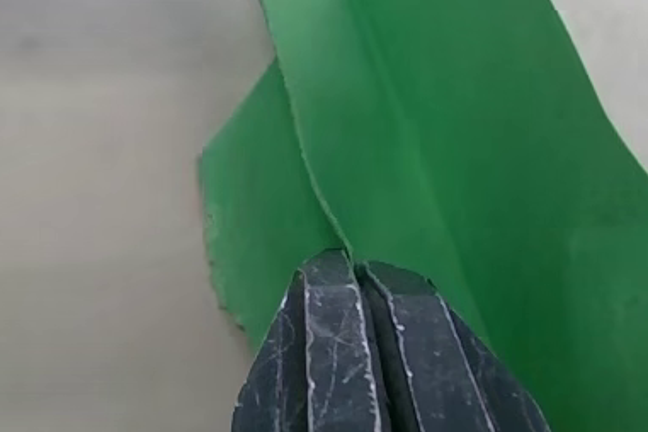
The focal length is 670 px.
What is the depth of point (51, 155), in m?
0.118
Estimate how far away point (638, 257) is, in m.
0.104
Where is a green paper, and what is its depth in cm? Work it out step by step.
Location: (426, 131)
Opposite edges: (226, 304), (582, 68)
Span in pixels = sqrt((582 - 226)^2 + (304 - 68)^2) = 427 px
Actual span ≈ 7.9 cm
Distance from the camera = focal length * actual span / span in pixels = 670 * 7.9 / 427 = 12.4 cm
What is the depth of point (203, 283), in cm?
11.1
